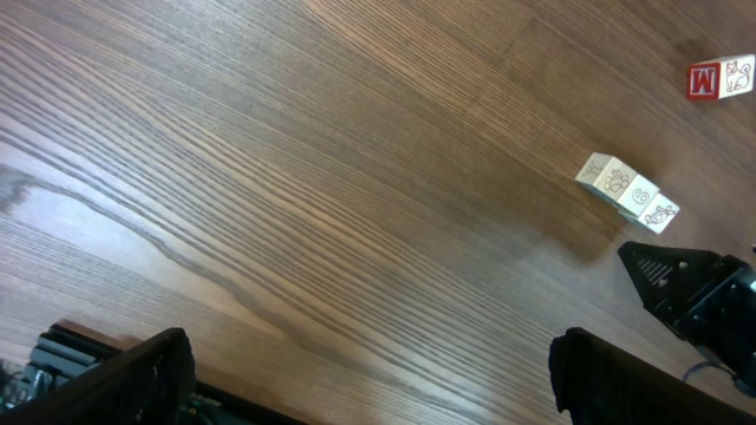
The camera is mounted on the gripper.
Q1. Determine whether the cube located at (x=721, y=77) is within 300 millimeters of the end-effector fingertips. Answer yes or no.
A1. no

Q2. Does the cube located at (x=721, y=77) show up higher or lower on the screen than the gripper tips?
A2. higher

